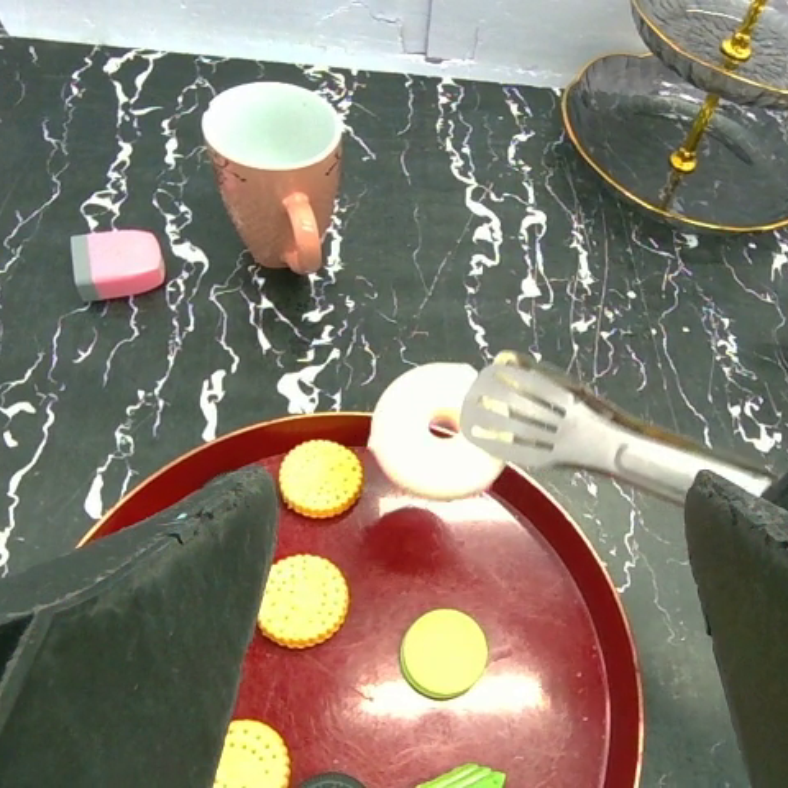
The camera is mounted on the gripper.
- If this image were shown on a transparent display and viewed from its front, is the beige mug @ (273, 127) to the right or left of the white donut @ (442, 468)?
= left
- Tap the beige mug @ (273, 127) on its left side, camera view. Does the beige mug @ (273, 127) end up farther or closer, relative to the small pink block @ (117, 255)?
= farther
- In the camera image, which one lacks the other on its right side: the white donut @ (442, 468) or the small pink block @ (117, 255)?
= the white donut
